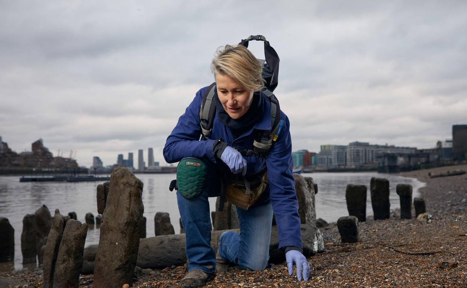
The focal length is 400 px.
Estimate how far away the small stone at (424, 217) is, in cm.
832.8
